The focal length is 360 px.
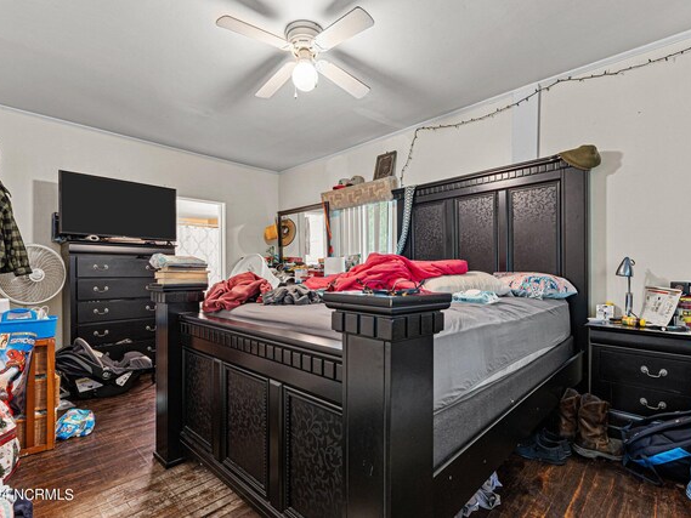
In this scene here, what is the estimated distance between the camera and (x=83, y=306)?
3.37 m

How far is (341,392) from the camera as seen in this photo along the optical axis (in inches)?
44.0

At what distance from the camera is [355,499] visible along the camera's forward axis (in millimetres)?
973

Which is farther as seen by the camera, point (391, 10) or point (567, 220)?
point (567, 220)

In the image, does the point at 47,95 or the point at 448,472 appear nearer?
the point at 448,472

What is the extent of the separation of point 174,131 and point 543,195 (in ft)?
12.2

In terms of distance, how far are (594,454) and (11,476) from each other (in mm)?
3123

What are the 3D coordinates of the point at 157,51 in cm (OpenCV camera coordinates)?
(-129, -143, 253)

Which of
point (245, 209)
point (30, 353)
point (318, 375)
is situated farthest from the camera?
point (245, 209)

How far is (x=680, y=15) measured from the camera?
214 cm

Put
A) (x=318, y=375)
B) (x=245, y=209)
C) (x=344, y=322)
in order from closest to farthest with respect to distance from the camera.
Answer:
1. (x=344, y=322)
2. (x=318, y=375)
3. (x=245, y=209)

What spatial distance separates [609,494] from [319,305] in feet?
5.49

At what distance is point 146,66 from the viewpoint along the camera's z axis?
272 centimetres

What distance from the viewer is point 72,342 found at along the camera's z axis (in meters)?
3.29

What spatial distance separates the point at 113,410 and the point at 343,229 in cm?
285

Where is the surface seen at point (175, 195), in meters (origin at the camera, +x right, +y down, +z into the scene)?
(-1.91, -0.71, 4.14)

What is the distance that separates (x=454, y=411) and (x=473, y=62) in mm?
2506

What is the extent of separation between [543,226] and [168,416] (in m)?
2.85

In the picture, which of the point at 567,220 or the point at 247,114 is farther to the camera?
the point at 247,114

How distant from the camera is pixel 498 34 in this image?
2.32m

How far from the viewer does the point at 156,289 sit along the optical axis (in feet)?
6.65

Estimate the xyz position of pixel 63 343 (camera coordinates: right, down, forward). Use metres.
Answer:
(-2.86, 0.86, 3.77)

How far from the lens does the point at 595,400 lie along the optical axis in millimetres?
2169
